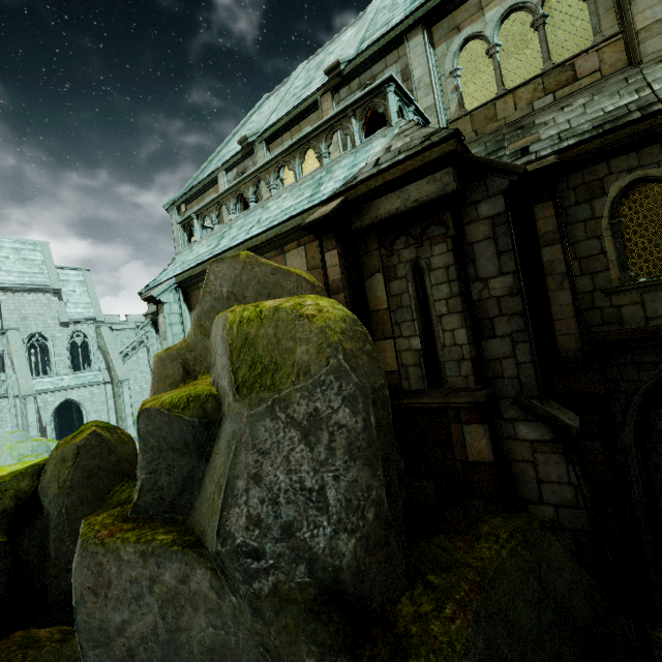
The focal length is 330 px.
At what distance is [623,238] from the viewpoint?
6125 millimetres

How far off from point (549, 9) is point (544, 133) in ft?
27.2

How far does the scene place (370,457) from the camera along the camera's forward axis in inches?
129

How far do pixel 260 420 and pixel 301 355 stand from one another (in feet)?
2.52

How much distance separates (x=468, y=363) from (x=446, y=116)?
703 cm

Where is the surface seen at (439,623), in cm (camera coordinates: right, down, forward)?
(98, 264, 300)

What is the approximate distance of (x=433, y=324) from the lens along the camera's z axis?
607cm

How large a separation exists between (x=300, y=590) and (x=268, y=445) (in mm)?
1355

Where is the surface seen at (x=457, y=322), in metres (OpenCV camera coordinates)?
(2.23, -0.15, 5.82)

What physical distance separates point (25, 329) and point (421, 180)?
3904 cm

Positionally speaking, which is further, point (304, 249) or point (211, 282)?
point (304, 249)

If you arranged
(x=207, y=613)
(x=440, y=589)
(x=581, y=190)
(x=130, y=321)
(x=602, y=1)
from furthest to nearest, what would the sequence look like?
(x=130, y=321), (x=602, y=1), (x=581, y=190), (x=440, y=589), (x=207, y=613)

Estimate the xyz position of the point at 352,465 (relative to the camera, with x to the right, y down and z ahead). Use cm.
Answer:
(21, 132, 323)

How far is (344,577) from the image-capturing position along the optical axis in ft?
10.5

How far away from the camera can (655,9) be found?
20.5 feet

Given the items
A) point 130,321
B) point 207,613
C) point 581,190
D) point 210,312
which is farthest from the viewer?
point 130,321

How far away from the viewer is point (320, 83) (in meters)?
11.6

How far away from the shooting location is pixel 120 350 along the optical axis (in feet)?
123

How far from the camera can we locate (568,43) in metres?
10.9

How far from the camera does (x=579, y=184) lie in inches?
250

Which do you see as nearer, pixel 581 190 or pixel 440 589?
pixel 440 589

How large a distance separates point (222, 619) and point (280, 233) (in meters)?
6.86

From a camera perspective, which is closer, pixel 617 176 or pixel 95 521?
pixel 95 521
